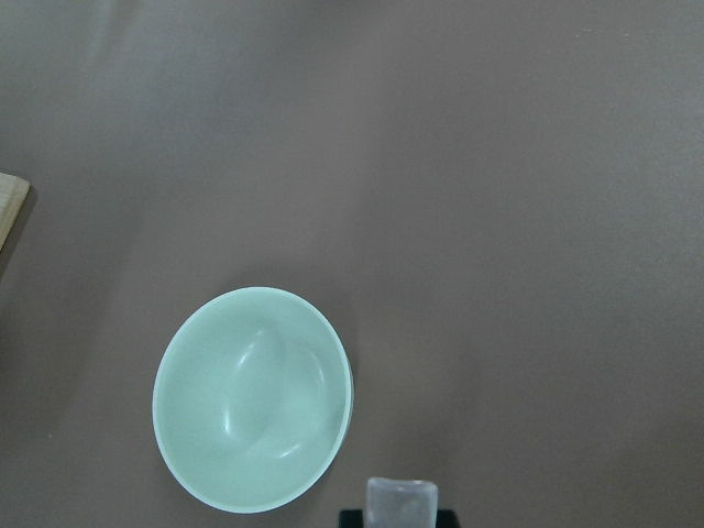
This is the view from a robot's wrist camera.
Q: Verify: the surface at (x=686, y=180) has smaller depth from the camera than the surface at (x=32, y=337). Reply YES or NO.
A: YES
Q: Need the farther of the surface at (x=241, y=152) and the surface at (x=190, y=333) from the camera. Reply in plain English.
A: Comparing the surface at (x=190, y=333) and the surface at (x=241, y=152), the more distant object is the surface at (x=241, y=152).
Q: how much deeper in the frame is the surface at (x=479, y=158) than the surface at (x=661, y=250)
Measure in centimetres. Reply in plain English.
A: Taking the surface at (x=661, y=250) as the reference, the surface at (x=479, y=158) is farther away by 5.3 centimeters.
